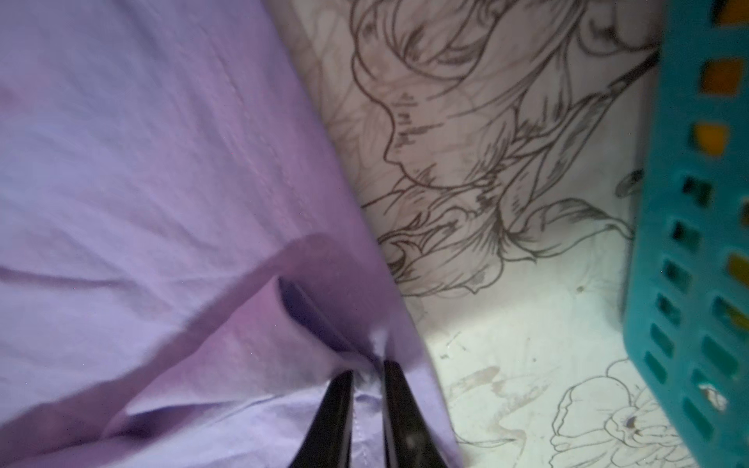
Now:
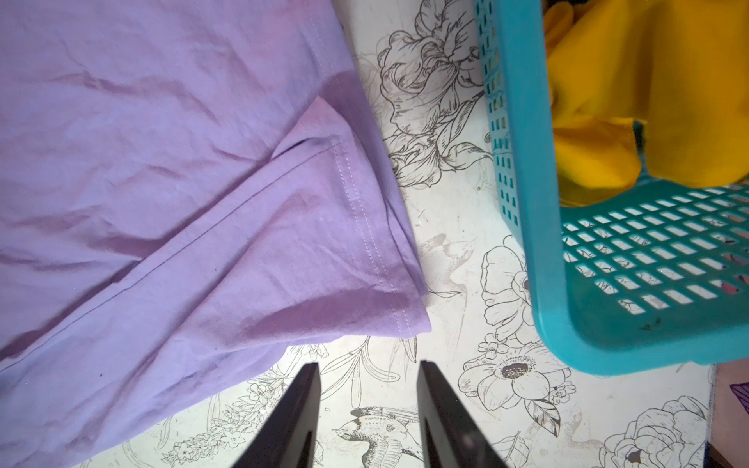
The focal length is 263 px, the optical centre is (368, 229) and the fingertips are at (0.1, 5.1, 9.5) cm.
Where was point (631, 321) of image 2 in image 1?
out of view
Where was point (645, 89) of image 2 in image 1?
out of view
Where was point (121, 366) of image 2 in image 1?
out of view
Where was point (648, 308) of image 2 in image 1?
out of view
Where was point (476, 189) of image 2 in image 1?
[573, 292]
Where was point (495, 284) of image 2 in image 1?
[577, 426]
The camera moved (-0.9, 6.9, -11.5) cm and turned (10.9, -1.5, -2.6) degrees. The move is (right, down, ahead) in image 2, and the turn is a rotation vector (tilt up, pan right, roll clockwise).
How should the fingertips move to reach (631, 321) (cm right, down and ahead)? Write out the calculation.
Match in image 1: out of view, so can't triangulate
Depth ≈ 11.9 cm
Right of the camera ≈ 11.9 cm
Down from the camera ≈ 3.9 cm
From the fingertips = (right, down, depth) - fingertips = (11.9, 3.9, 11.9) - (0.1, 5.1, 9.5) = (11.8, -1.2, 2.4) cm
Between the fingers? no
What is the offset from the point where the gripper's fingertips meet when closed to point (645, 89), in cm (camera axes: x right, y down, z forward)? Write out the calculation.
Match in image 1: out of view, so can't triangulate
Depth ≈ 11.5 cm
Right of the camera ≈ 12.2 cm
Down from the camera ≈ -5.7 cm
From the fingertips = (right, down, depth) - fingertips = (12.2, -5.7, 11.5) - (0.1, 5.1, 9.5) = (12.1, -10.8, 2.0) cm
Between the fingers? no
